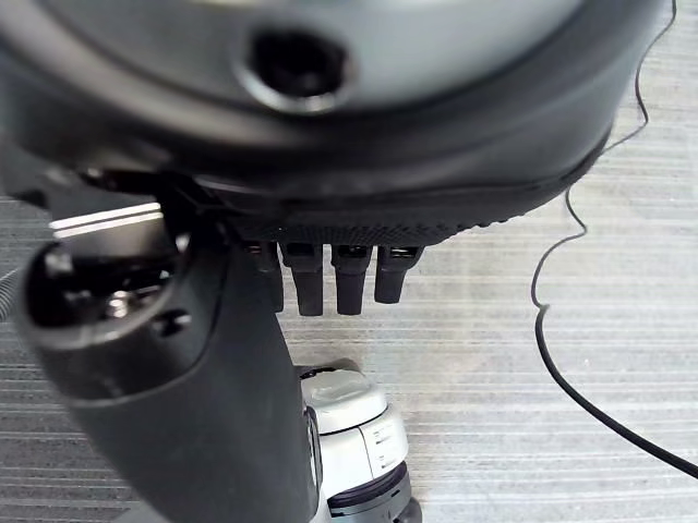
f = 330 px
1. Does pixel 452,323 lie farther from the camera than pixel 608,97? Reply YES or NO.
YES
2. Does pixel 320,230 lie farther from the camera than pixel 245,241? Reply YES or NO.
YES
3. Does pixel 506,333 lie farther from the camera than pixel 589,75? Reply YES or NO.
YES
4. Looking at this photo, what's the depth of pixel 505,118?
7.0 cm
